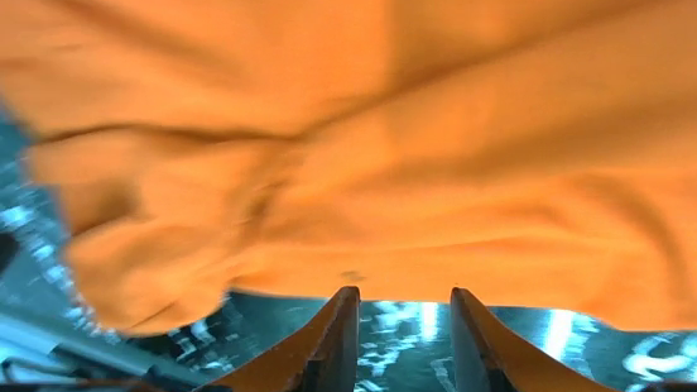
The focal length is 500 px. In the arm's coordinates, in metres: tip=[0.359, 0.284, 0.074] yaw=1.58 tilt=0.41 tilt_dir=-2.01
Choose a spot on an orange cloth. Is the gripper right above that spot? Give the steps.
Orange cloth: pixel (520, 113)
Going straight down, the gripper lands at: (450, 207)
Error right in the picture ≈ 0.019 m
Error up in the picture ≈ 0.038 m
Picture right, in the arm's axes = (cos(yaw), sin(yaw)) = (cos(1.58), sin(1.58)) = (-0.009, 1.000)
Picture up, in the arm's axes = (-sin(yaw), cos(yaw)) = (-1.000, -0.009)
Move = error right × picture right + error up × picture up = 0.019 × (-0.009, 1.000) + 0.038 × (-1.000, -0.009) = (-0.038, 0.019) m
New position = tip + move = (0.359, 0.284) + (-0.038, 0.019) = (0.321, 0.303) m
Length of the move = √((-0.038)² + 0.019²) = 0.042 m
Lined up (within 0.02 m)? 0.042 ≥ 0.02, so no
